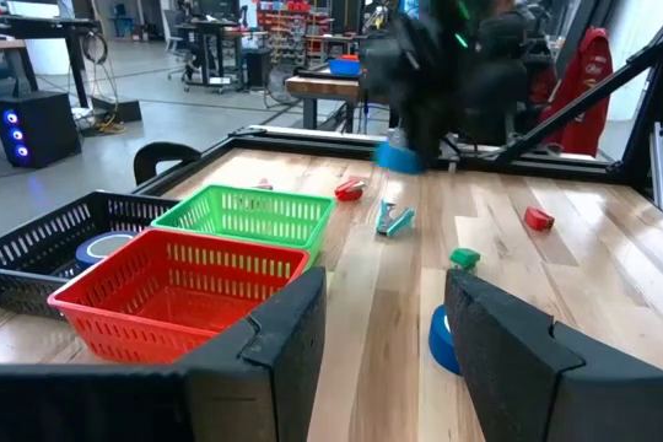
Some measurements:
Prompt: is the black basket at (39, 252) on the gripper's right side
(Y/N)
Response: N

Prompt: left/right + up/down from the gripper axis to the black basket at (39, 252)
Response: Left by 12.2 in, down by 3.8 in

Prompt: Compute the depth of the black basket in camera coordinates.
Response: Around 14.8 in

